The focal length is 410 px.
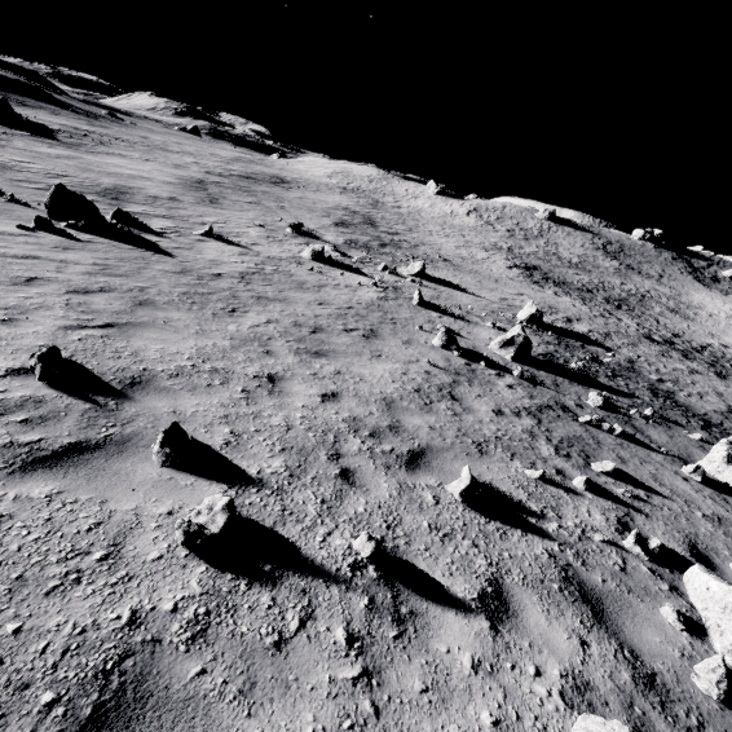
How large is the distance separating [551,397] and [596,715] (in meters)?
9.92

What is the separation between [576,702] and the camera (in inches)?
118

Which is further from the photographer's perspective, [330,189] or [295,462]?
[330,189]

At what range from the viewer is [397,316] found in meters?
15.5

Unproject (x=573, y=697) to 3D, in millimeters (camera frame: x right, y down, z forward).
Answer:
(1504, 2408, 3024)

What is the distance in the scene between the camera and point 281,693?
7.99 feet

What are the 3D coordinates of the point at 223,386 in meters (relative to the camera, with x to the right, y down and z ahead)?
(-2.18, 0.31, 6.26)

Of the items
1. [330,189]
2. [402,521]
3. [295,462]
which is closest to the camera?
[402,521]

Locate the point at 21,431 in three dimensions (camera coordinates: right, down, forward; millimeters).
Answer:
(-3363, 636, 3956)

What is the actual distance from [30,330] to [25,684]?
5688 mm

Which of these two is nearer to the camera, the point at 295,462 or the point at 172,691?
the point at 172,691

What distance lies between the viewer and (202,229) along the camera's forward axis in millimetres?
21481

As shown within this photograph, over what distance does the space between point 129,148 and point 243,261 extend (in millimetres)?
47029

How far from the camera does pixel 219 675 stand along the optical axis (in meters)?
2.42

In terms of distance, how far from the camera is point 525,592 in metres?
3.94

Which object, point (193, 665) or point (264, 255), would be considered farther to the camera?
point (264, 255)

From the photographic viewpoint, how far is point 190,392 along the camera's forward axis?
576 centimetres

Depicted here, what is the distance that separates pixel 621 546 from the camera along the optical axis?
5330mm

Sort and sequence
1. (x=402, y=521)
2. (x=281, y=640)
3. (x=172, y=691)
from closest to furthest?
(x=172, y=691)
(x=281, y=640)
(x=402, y=521)

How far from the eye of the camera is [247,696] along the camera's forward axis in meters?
2.37

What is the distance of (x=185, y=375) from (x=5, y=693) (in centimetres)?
453

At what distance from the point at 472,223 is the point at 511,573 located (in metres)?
70.0

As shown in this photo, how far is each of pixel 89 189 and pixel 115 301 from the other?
2025 centimetres
